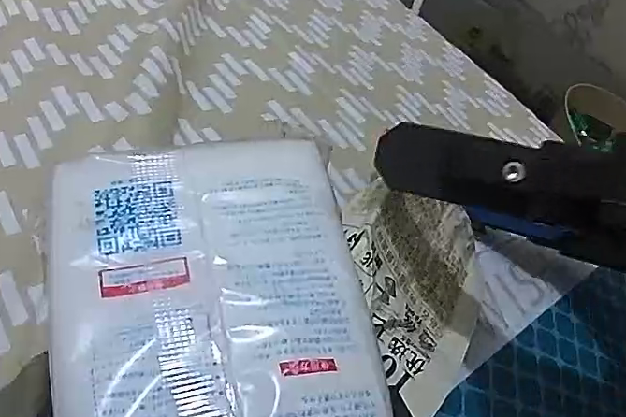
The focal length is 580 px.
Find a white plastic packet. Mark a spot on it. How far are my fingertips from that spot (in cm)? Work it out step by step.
Where the fingertips would meet: at (227, 416), depth ≈ 13.1 cm
White plastic packet: at (223, 414), depth ≈ 9.5 cm
Ahead = object depth − fingertip depth = 9.5 − 13.1 = -3.6 cm
Right of the fingertips ≈ -0.1 cm
Down from the fingertips ≈ -1.0 cm
Distance = √(ahead² + right² + down²) = √((-3.6)² + (-0.1)² + (-1.0)²) = 3.7 cm
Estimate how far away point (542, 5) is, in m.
0.409
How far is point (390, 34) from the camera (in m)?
0.299
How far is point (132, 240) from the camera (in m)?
0.111
